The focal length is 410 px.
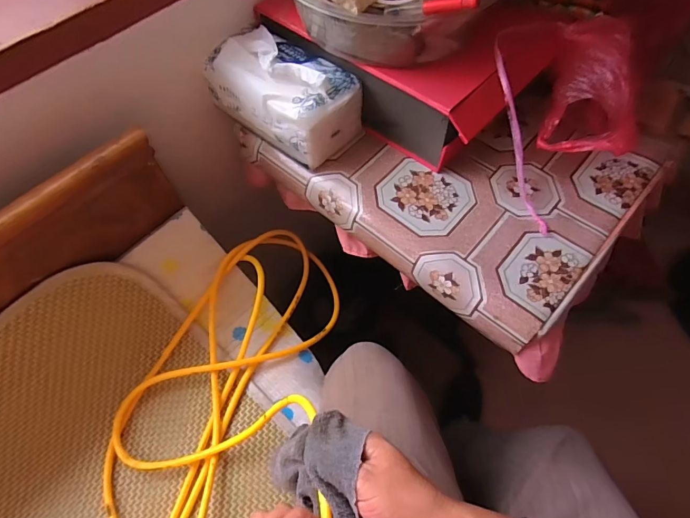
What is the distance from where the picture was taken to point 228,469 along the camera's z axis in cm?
46.5

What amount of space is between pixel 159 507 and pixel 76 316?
0.228m

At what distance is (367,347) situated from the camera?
1.594 feet

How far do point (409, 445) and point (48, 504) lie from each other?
1.315 ft

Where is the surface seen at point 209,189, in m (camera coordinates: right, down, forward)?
(-0.217, -0.112, 0.661)

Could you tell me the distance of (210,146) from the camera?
61.9cm

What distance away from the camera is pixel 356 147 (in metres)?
0.483

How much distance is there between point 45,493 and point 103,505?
71mm

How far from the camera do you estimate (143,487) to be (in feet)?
1.521

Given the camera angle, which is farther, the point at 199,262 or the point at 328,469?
the point at 199,262

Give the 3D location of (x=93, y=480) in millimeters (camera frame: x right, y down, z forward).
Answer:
(-282, 247, 464)

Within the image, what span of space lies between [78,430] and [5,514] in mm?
102

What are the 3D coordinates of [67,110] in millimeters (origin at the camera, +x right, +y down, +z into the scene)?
(-297, -159, 440)

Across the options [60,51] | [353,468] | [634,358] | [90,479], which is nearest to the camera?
[353,468]

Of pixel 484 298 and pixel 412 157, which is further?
pixel 412 157

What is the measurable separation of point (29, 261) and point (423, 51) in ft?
1.421

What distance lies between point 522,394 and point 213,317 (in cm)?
70.0

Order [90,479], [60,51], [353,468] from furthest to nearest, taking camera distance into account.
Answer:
[90,479]
[60,51]
[353,468]

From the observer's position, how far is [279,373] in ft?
1.682

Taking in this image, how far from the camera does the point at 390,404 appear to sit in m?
0.440

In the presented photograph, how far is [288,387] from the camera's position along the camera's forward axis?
19.91 inches

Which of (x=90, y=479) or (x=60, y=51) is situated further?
(x=90, y=479)

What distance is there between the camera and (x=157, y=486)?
1.523ft
